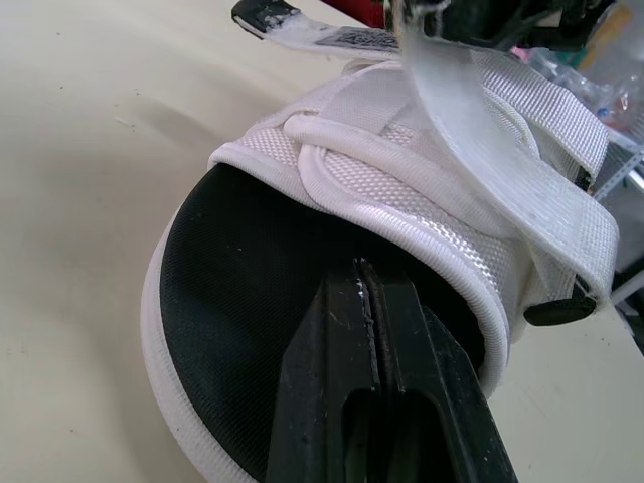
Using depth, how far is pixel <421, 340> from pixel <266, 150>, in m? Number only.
0.07
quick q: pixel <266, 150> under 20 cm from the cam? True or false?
true
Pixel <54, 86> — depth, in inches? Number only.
6
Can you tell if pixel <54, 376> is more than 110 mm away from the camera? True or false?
false
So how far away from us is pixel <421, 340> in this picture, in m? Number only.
0.06
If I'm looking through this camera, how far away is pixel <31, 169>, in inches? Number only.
4
